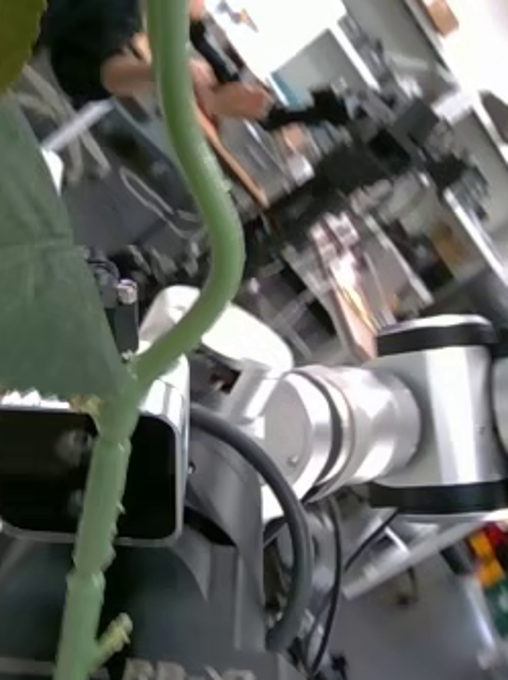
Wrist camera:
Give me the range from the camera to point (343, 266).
3.46 m.
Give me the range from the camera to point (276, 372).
0.34 m.
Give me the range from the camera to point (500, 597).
4.82 m.
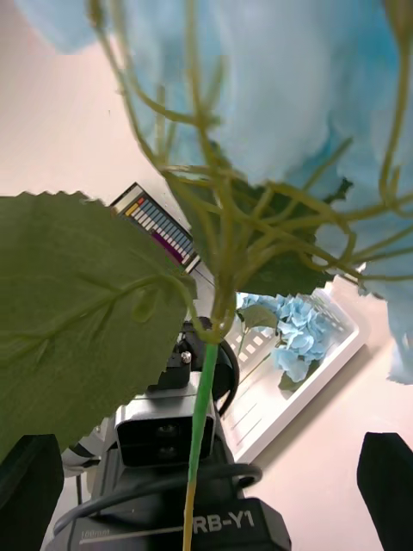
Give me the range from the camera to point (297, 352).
0.56 m.
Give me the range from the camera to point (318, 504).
0.41 m.
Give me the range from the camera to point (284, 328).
0.58 m.
